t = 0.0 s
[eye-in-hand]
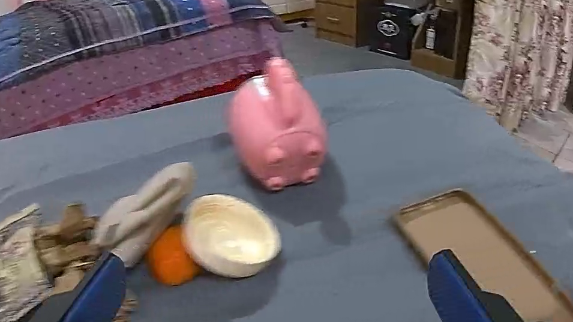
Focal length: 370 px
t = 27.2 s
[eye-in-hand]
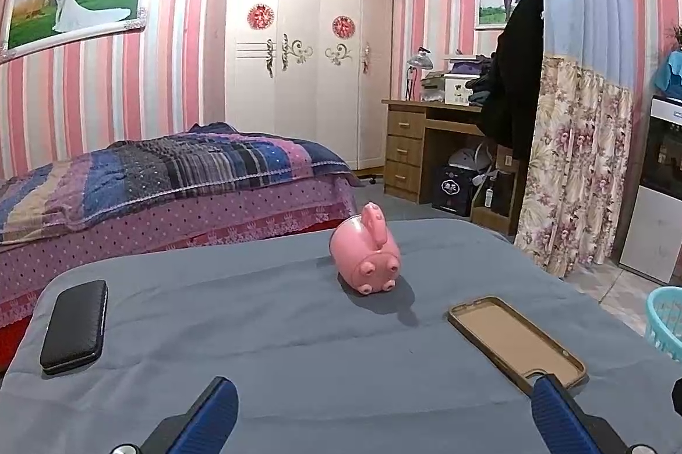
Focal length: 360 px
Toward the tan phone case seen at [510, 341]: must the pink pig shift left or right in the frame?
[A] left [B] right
[B]
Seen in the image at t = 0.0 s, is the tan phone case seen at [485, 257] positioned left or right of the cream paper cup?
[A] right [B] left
[A]
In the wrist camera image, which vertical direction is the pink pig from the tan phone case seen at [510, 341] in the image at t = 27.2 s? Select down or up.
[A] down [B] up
[B]
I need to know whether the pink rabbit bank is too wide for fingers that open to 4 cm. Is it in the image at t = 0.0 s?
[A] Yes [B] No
[A]
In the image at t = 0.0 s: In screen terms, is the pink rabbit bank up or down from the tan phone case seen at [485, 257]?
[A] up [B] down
[A]
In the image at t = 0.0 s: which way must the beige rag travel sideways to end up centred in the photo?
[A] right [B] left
[A]
